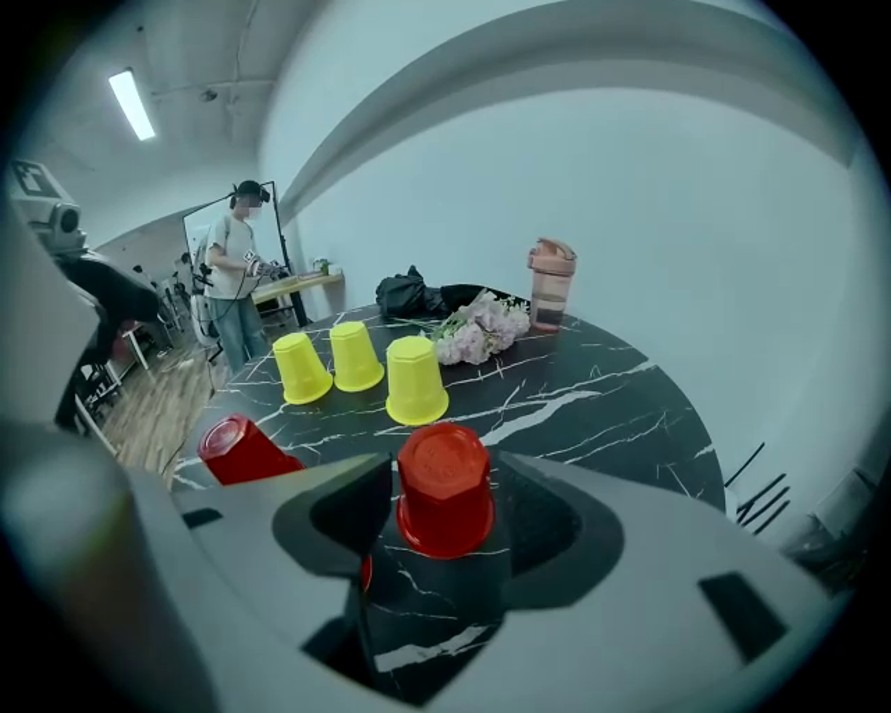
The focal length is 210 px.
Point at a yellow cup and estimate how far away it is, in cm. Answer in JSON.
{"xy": [419, 400], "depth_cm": 20.9}
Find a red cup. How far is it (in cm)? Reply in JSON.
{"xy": [443, 511], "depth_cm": 8.2}
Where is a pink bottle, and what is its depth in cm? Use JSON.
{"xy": [552, 258], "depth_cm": 35.3}
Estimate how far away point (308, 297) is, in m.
2.137
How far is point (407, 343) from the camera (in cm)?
21.3
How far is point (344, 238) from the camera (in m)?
1.142
